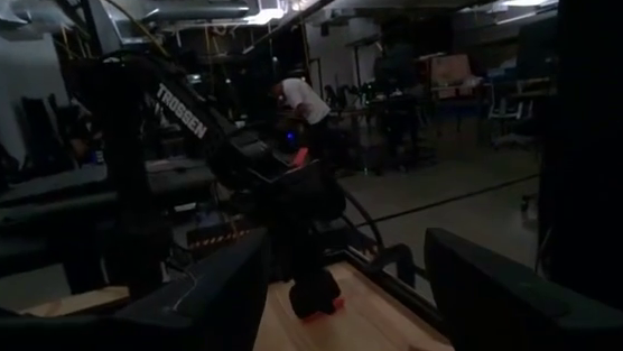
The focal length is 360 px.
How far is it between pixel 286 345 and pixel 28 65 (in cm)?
581.6

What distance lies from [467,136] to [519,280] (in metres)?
5.541

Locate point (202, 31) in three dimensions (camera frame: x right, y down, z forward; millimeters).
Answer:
(-1591, -2087, 5326)

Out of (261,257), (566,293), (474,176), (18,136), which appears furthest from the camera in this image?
(18,136)

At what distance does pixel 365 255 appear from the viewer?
692mm

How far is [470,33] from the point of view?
5.227 metres

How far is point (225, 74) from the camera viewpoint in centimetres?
531.0

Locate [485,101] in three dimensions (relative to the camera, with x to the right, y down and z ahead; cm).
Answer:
(240.0, -101.8, 498.3)

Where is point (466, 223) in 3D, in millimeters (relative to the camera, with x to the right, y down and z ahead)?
(1292, 402, 3007)

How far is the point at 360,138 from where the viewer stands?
5.030 m

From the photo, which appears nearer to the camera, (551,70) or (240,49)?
(551,70)

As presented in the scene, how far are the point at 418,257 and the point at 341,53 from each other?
3.716 m

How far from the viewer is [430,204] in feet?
11.660

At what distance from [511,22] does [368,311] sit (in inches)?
230.41

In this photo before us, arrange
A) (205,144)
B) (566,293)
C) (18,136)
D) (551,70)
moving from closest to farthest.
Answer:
(566,293), (205,144), (551,70), (18,136)

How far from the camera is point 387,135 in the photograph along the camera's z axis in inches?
192.83

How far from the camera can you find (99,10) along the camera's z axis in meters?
0.840

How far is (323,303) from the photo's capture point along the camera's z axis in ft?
1.475

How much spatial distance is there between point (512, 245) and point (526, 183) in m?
1.555

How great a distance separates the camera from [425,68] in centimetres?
497.3

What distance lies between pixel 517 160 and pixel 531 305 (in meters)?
5.214

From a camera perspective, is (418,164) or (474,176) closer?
(474,176)
